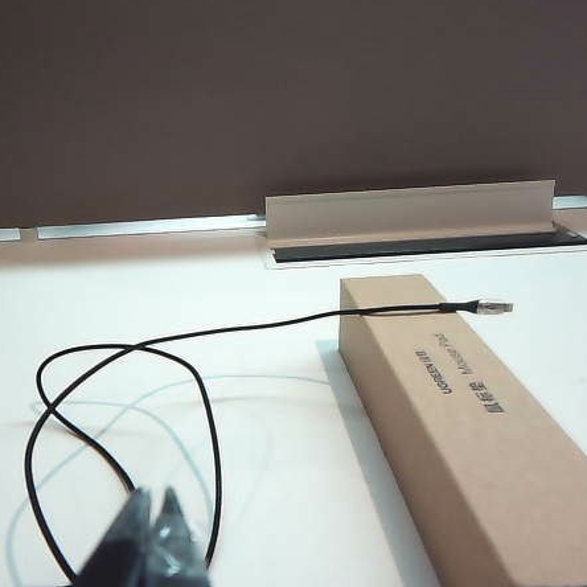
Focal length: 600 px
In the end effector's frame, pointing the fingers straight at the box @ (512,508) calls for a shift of 13.2 centimetres to the right and 12.8 centimetres down.
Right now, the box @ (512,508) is 21.4 centimetres from the gripper tips.
